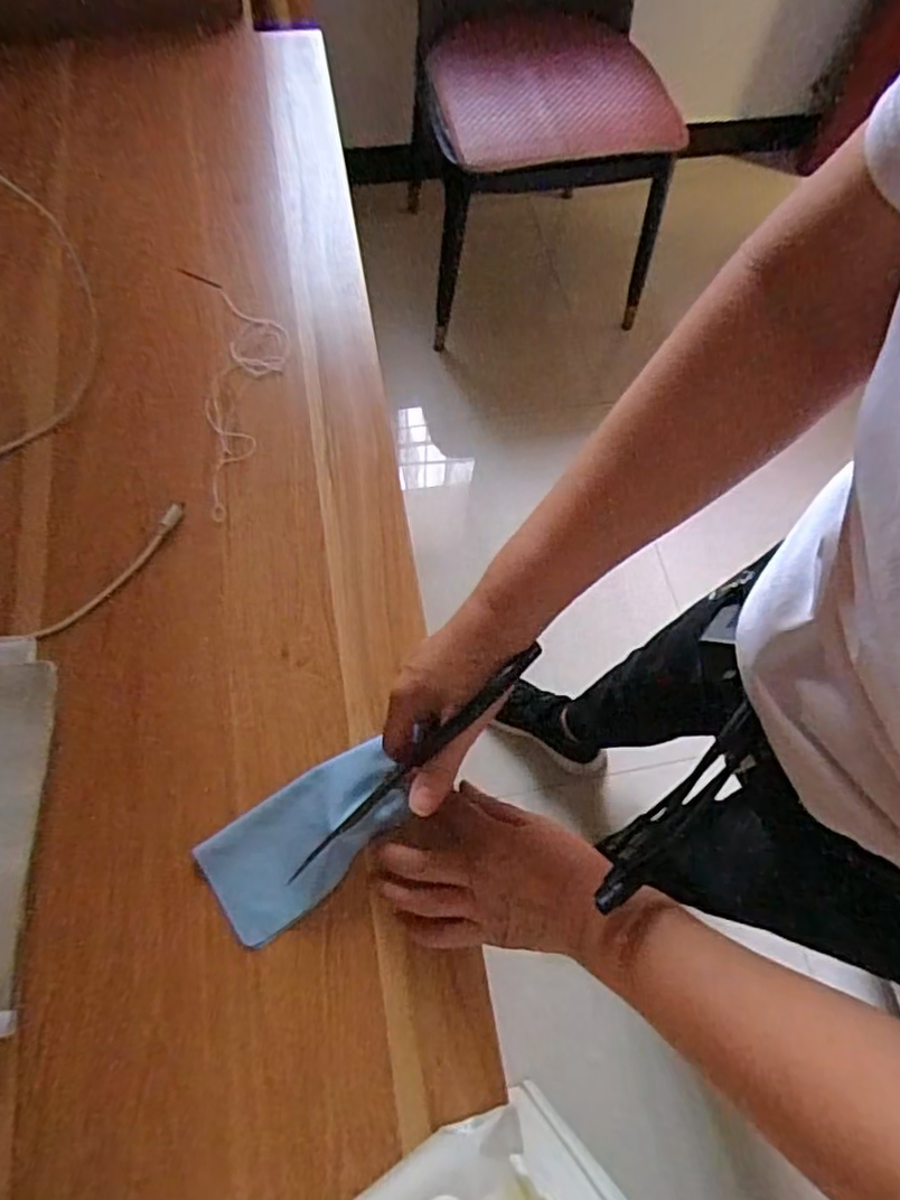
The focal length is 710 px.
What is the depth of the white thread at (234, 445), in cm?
60.7
